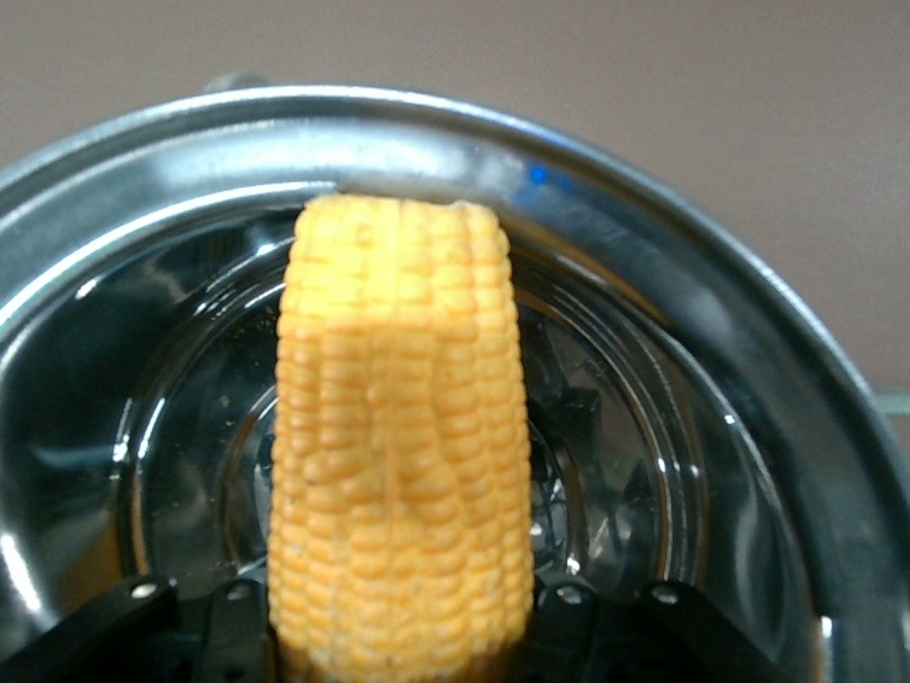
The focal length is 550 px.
**What's the spacing between the jaw tips and the corn near (400, 443) in meters?**
The gap is 0.081 m.

